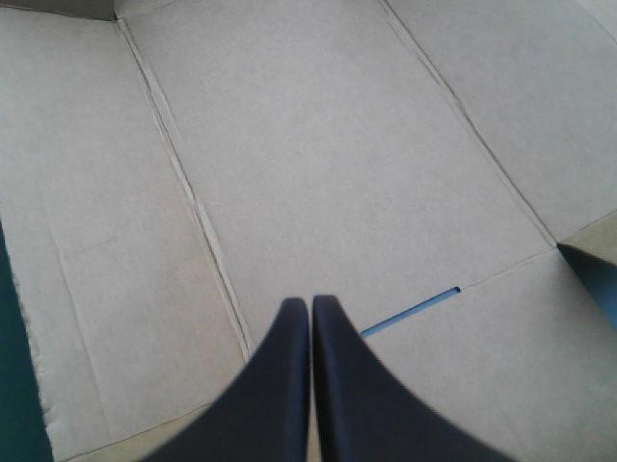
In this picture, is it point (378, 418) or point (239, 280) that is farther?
point (239, 280)

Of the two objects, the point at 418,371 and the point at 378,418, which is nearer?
the point at 378,418

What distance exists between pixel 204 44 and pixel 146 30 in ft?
0.149

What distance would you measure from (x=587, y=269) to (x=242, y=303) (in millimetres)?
185

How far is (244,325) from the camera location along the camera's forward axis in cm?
26.1

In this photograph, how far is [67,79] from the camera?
32.9 cm

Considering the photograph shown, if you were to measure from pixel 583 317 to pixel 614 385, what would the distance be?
0.113 ft

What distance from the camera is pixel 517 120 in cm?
29.3

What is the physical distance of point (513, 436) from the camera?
0.233 m

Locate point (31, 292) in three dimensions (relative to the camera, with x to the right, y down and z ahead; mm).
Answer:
(-157, 49, 276)

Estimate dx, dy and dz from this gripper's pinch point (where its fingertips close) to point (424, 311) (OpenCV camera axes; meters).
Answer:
(0.063, 0.025, 0.137)

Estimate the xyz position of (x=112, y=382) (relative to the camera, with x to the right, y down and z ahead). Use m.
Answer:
(-0.102, 0.093, 0.255)

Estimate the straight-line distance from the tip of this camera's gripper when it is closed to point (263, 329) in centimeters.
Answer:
14.6

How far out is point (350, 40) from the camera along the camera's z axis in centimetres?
32.4

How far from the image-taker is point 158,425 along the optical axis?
0.246 meters

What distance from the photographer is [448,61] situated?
12.30 inches

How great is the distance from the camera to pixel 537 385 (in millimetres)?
240

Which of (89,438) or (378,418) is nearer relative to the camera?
(378,418)

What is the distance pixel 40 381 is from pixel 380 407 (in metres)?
0.249

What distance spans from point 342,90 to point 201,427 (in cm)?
26.8

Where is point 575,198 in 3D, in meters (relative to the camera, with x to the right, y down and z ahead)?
(0.153, -0.005, 0.273)

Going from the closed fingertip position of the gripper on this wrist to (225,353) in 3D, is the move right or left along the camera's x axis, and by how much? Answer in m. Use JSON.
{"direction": "left", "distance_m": 0.044}

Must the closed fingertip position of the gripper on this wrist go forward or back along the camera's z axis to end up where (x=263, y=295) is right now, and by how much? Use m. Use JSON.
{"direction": "forward", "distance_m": 0.146}

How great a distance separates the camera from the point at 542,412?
0.774ft

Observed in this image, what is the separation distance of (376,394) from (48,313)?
0.828ft
